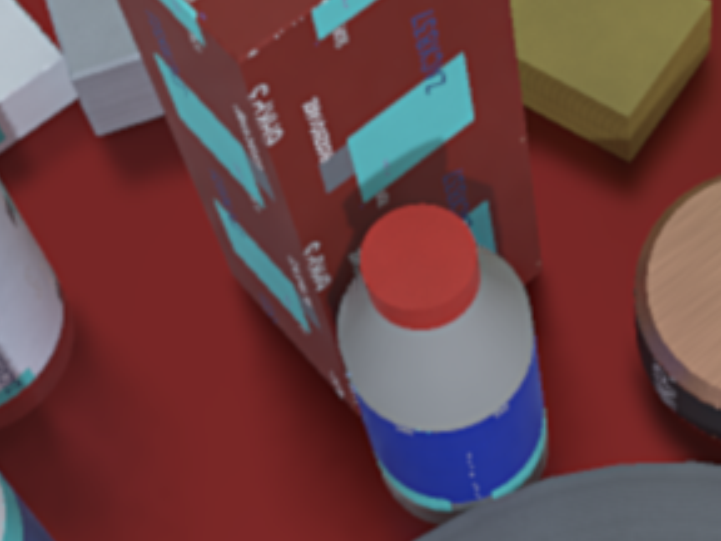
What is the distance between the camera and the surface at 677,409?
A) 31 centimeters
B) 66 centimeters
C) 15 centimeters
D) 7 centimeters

B

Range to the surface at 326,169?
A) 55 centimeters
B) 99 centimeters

A

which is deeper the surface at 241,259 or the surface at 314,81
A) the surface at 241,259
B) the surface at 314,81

A

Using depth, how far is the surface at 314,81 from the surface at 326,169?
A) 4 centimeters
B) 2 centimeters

A

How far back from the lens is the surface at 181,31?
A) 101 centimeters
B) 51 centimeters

B

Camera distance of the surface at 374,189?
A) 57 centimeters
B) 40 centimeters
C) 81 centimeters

A

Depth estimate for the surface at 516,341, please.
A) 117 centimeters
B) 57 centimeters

B

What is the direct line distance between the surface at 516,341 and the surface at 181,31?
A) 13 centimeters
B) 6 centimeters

A

